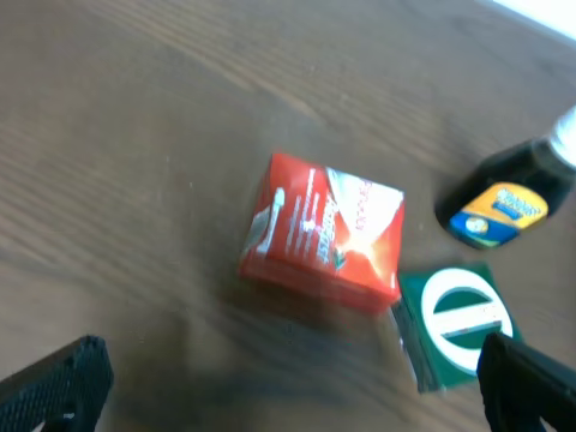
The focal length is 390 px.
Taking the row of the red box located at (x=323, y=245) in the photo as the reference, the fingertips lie below it.
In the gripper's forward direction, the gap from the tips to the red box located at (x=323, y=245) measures 4 inches.
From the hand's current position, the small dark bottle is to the right.
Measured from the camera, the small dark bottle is 9 inches away.
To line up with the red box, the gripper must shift right.
